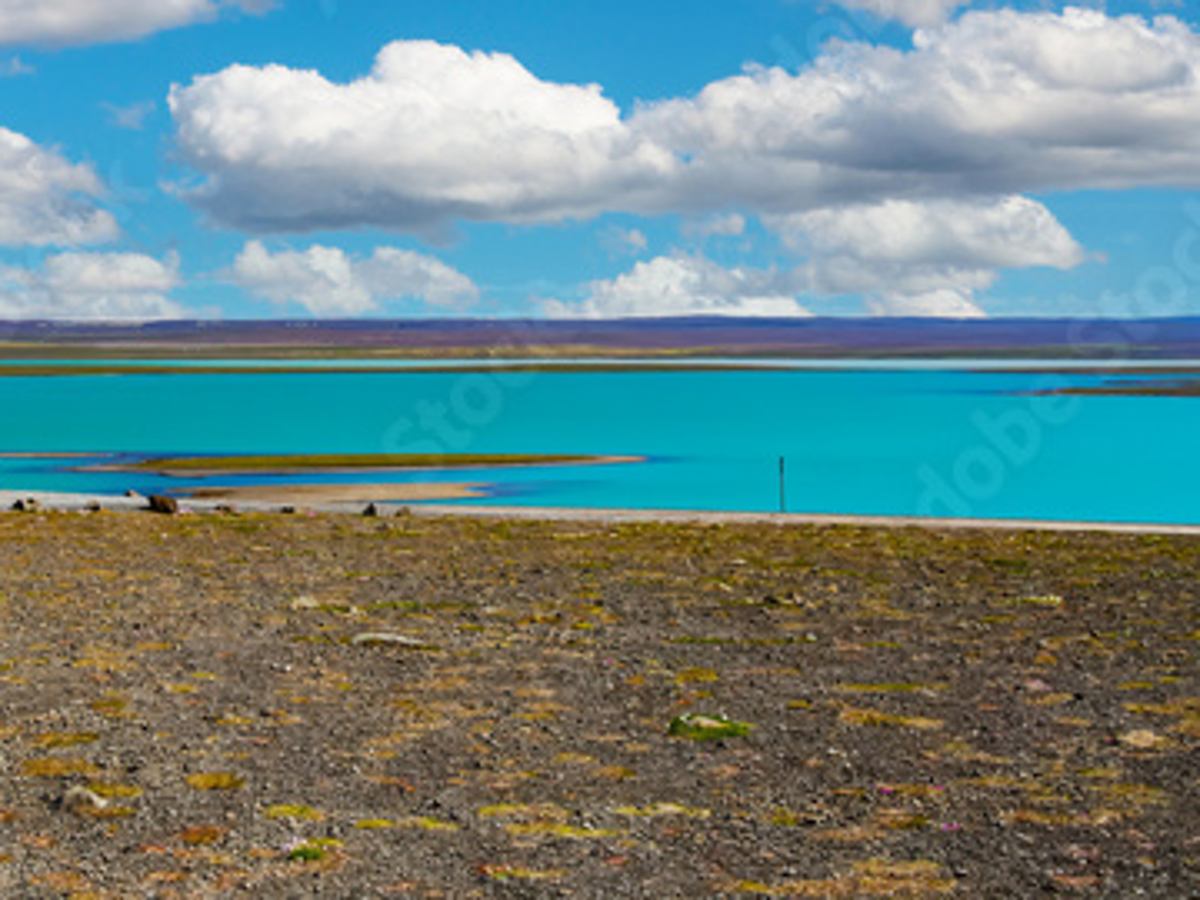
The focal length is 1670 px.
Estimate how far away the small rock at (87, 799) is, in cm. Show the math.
Edges: (58, 797), (110, 804)
Real size ≈ 33.1 cm
Apparent size = √((110 − 58)² + (804 − 797)²) = 52 px
Depth = focal length × real size ÷ apparent size = 1670 × 33.1 ÷ 52 = 1063.0 cm
